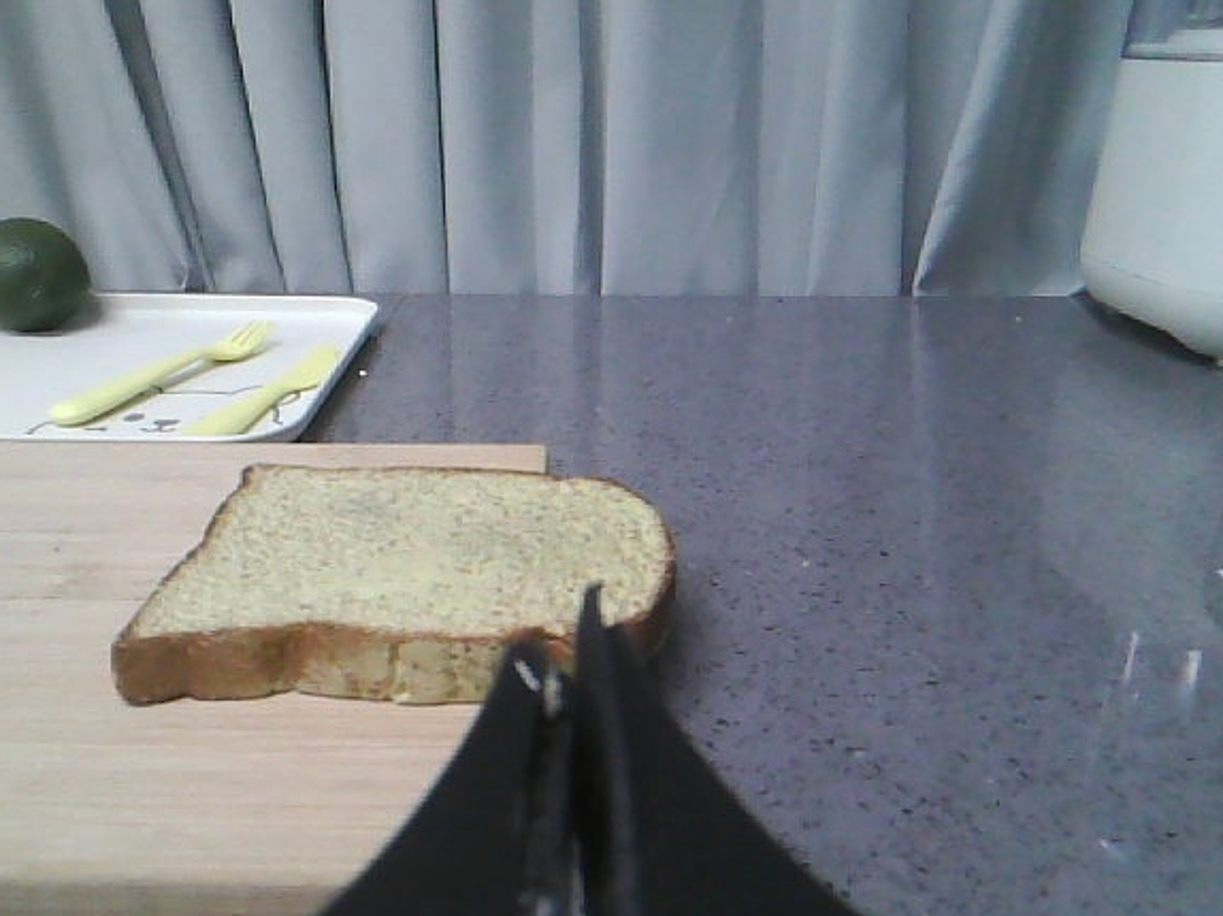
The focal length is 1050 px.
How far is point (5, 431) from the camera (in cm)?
48.8
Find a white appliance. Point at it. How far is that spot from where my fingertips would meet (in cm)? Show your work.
Where the fingertips would meet: at (576, 719), depth ~ 11.7 cm
White appliance: at (1164, 158), depth ~ 58.4 cm
Ahead = object depth - fingertip depth = 58.4 - 11.7 = 46.7 cm
Right of the fingertips ~ 33.6 cm
Down from the fingertips ~ -18.2 cm
Distance = sqrt(ahead**2 + right**2 + down**2) = sqrt(46.7**2 + 33.6**2 + (-18.2)**2) = 60.3 cm
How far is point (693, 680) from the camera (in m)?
0.306
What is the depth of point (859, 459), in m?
0.472
